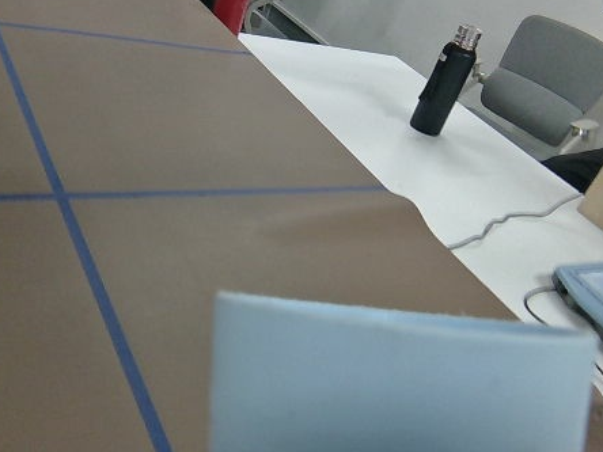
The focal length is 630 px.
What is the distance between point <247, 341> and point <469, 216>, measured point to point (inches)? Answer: About 39.5 in.
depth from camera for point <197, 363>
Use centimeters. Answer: About 46.2 cm.
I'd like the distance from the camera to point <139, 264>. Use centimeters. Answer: About 53.0 cm.
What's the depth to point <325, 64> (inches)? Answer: About 58.2 in.
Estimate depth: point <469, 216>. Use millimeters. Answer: About 1059 mm.
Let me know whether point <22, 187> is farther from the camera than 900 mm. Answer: No.
